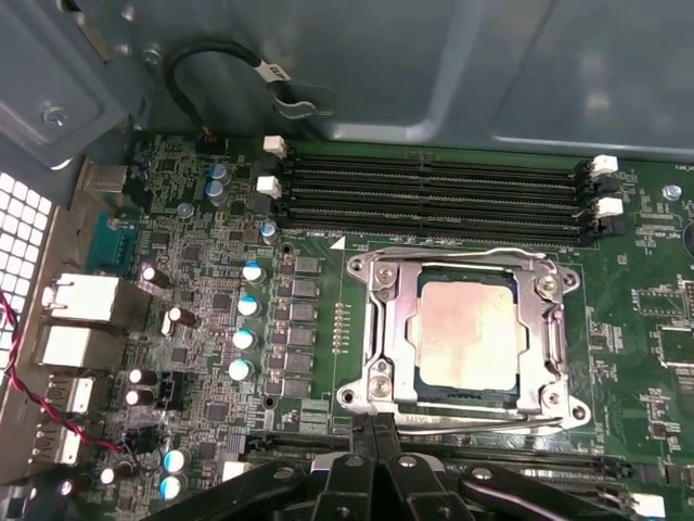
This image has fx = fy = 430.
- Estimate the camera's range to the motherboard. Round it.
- Roughly 0.18 metres.
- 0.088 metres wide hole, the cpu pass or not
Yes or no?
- Yes.
